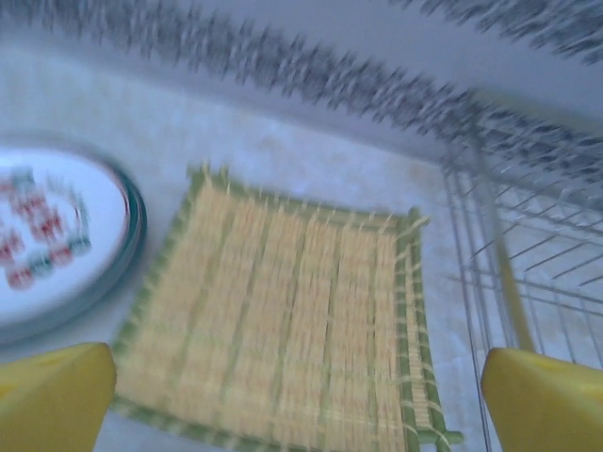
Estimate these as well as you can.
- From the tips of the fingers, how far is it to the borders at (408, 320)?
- 25.2 centimeters from the fingertips.
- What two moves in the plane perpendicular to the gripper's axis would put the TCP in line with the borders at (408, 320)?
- Move 9.6 centimeters to the right and 14.1 centimeters down.
